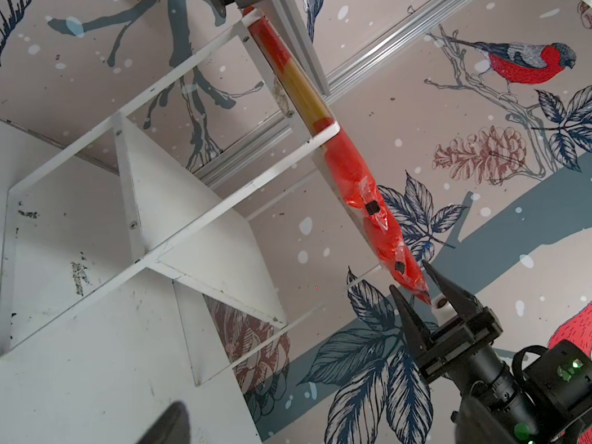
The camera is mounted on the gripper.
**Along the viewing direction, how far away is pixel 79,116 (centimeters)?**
~63 cm

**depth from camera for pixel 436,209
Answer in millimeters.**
~712 mm

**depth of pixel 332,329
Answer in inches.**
~29 in

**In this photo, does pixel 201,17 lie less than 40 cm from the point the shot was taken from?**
no

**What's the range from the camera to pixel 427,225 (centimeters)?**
~71 cm

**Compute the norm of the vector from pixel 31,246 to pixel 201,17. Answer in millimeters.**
~384 mm

